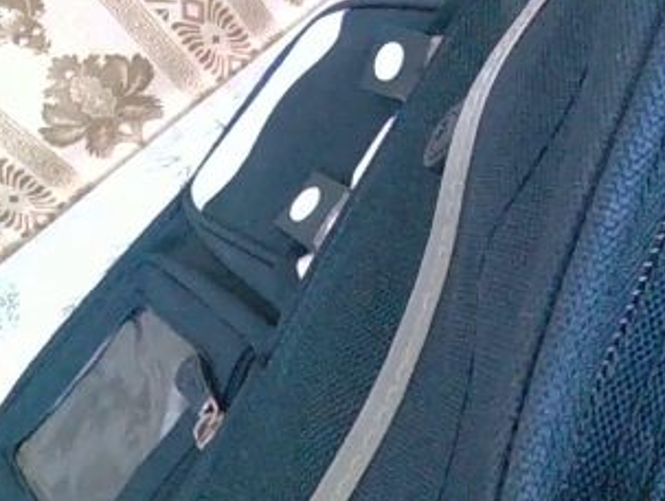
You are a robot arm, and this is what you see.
Q: Which one is more in the foreground, the spot at [156, 106] or the spot at [44, 431]?
A: The spot at [44, 431] is in front.
Q: depth of the spot at [95, 339] relative to the spot at [606, 332], how much more
No need to be exact.
A: That's about 28 cm.
Q: Find the depth of the spot at [330, 143]. No need to be exact.
A: It's roughly 35 cm from the lens.
